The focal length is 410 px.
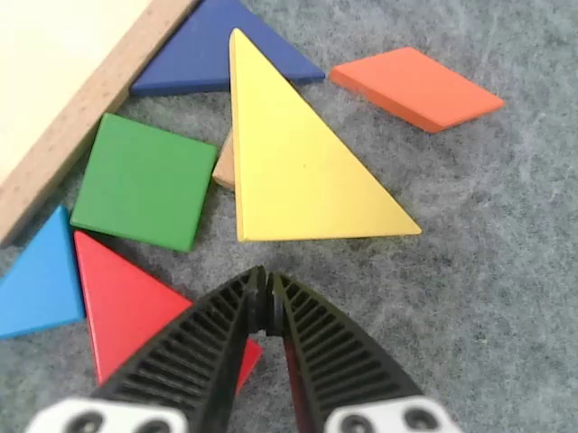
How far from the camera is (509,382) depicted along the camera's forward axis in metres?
0.161

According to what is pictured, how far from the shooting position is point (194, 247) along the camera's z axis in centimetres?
13.6

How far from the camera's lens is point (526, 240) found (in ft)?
0.557

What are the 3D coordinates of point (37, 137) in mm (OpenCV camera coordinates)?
(-79, -24, 124)

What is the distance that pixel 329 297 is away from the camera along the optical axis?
14.6 centimetres

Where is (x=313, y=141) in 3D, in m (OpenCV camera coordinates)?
(0.005, -0.025, 0.136)

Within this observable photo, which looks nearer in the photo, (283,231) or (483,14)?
(283,231)

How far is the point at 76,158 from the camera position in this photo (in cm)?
12.9

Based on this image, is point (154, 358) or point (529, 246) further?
point (529, 246)

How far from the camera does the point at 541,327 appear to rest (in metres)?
0.168

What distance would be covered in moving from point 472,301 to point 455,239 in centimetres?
2.5

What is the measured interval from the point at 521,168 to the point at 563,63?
0.057 meters

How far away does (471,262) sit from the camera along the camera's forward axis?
0.532 feet

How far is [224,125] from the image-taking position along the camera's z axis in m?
0.142

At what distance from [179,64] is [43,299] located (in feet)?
0.271

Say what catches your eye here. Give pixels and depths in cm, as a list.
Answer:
- orange parallelogram [415, 86]: 15.6 cm
- red triangle [126, 306]: 12.1 cm
- light blue triangle [41, 283]: 11.7 cm
- green square [145, 181]: 12.6 cm
- large yellow triangle [297, 162]: 13.3 cm
- dark blue triangle [211, 54]: 13.6 cm

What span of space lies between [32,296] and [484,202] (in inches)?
6.38

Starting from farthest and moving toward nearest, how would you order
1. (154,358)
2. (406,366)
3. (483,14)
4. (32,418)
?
(483,14)
(406,366)
(32,418)
(154,358)
